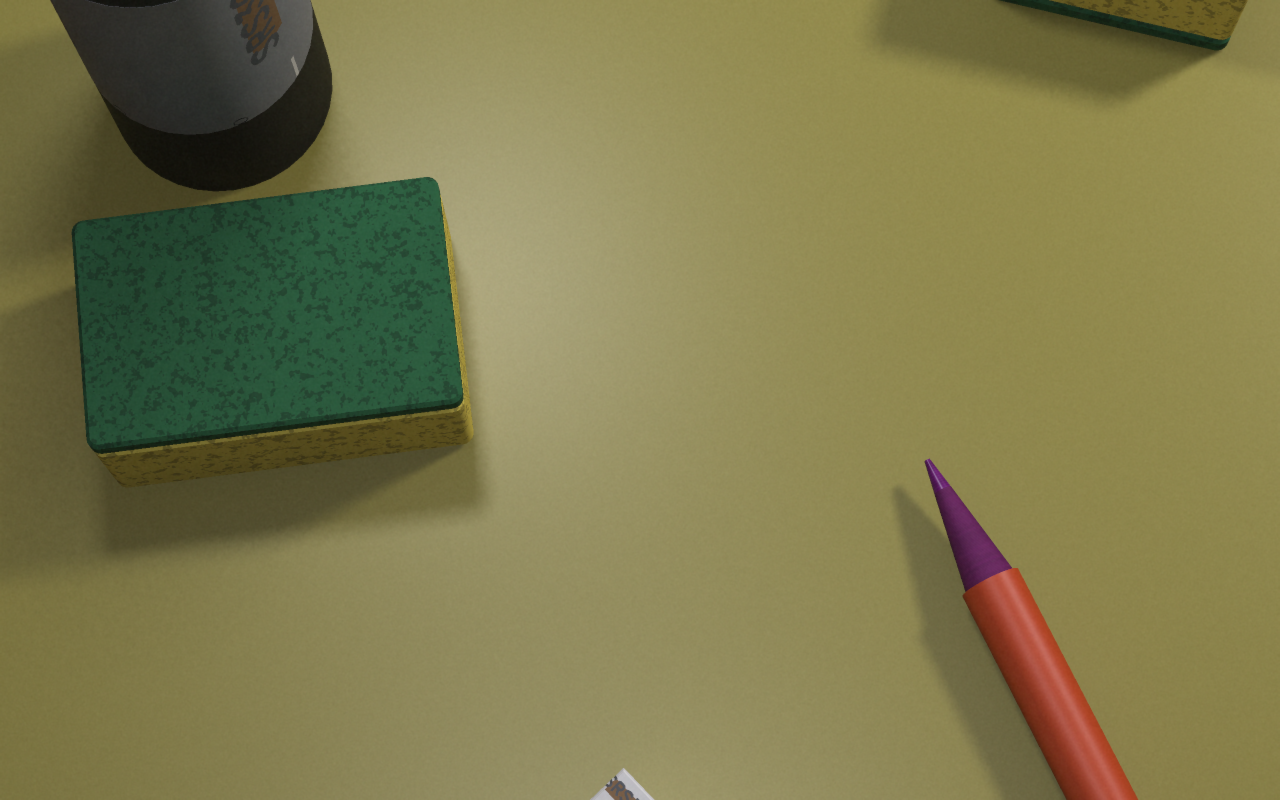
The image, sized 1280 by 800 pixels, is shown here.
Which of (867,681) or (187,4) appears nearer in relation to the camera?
(187,4)

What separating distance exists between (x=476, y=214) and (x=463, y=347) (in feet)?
0.13

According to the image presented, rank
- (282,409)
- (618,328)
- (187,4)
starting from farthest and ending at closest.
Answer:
(618,328) → (282,409) → (187,4)

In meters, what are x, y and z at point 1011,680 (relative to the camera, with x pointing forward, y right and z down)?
(0.662, 0.093, 0.070)

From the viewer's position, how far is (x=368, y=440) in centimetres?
67.7

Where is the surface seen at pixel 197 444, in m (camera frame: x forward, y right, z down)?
(0.662, -0.110, 0.011)

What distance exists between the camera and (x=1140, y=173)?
71.2cm

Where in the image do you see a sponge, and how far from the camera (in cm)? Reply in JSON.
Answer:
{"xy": [270, 332], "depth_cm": 66.2}

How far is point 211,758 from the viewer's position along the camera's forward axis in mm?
671

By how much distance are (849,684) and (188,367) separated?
18.4 cm

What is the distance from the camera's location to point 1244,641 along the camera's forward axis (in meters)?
0.68

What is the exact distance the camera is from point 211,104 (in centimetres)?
66.1

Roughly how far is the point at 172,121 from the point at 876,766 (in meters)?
0.24

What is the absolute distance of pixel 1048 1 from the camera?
72.1cm

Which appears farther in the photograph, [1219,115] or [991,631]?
[1219,115]

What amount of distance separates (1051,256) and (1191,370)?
0.156 feet

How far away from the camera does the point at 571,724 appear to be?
672 millimetres

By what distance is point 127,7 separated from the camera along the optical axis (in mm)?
605
